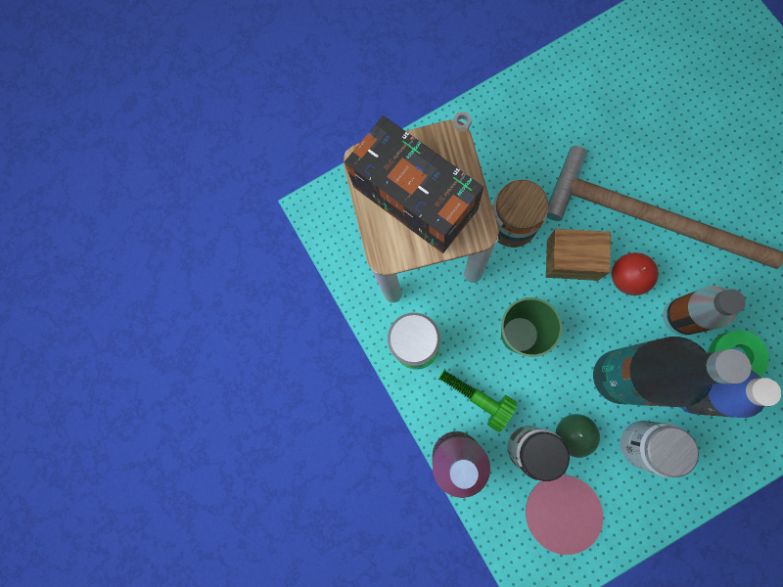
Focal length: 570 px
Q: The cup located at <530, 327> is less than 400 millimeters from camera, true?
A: No.
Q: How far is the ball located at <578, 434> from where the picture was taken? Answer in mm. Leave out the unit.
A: 730
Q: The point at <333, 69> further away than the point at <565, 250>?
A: Yes.
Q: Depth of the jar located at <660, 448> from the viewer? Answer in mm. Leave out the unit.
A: 679
